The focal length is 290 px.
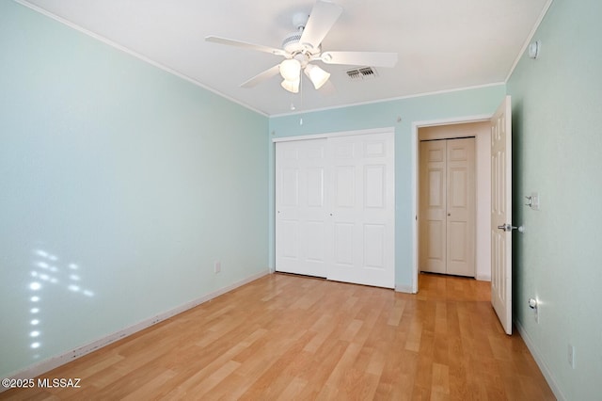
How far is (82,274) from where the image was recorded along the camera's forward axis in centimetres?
223

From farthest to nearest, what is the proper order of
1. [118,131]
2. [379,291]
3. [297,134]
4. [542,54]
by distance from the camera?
[297,134]
[379,291]
[118,131]
[542,54]

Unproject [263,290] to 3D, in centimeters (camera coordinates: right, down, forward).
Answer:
(-48, 117, 377)

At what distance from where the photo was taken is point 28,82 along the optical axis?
6.40 feet

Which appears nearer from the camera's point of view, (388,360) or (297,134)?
(388,360)

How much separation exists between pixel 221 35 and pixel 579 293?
285cm

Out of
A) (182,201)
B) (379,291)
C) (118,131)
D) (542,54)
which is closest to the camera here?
(542,54)

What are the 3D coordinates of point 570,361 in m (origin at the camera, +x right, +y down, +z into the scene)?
(1.49, 0.89, 1.60)

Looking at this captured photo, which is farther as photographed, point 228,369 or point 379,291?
point 379,291

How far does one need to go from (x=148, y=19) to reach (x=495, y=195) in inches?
134

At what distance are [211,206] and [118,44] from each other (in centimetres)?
178

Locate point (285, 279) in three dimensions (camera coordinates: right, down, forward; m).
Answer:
(-0.23, 1.16, 4.30)

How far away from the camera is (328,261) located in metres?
4.25

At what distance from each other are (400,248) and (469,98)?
197cm

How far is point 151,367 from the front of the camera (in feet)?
6.79

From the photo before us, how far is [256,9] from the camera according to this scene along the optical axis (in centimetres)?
196

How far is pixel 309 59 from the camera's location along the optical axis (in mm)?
2043

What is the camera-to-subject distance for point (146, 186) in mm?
2717

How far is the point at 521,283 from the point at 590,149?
157 centimetres

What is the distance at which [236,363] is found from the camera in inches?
83.4

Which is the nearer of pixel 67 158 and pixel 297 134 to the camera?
pixel 67 158

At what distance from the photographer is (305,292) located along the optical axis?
3705mm

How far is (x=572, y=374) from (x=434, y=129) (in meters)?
3.65
